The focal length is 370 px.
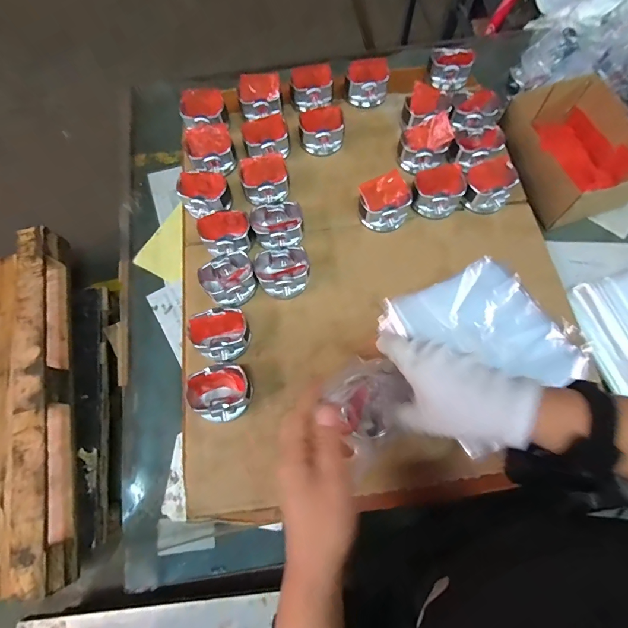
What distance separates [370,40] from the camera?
38.04 inches

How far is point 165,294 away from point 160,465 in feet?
0.816

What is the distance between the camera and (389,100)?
62.0cm

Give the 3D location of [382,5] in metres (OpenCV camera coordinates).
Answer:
(0.317, -1.424, 1.712)

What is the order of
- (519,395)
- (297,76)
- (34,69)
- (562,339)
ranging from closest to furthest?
(519,395), (562,339), (297,76), (34,69)

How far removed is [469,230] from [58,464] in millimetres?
1226

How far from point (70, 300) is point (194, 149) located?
0.960 m

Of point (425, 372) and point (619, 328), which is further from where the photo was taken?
point (619, 328)

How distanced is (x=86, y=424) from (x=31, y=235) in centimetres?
63.1

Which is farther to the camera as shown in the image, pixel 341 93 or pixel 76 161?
pixel 76 161

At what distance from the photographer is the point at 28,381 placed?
3.465 ft

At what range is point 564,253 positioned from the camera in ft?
1.894

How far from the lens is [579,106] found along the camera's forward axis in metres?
0.619

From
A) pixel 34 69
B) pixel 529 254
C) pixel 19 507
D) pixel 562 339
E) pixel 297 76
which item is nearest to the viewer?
pixel 562 339

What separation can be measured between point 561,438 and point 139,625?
47.38 inches

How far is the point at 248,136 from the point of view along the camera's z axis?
0.567 m

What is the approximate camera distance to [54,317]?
120.2 centimetres

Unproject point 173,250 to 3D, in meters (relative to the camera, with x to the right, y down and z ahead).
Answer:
(-0.231, -0.104, 0.609)

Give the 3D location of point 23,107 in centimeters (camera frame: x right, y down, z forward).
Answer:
(-159.7, -113.7, 203.8)

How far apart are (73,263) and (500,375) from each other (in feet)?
4.684

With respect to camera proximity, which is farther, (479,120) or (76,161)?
(76,161)

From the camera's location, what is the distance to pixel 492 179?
0.528 meters

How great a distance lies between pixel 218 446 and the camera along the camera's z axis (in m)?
0.436
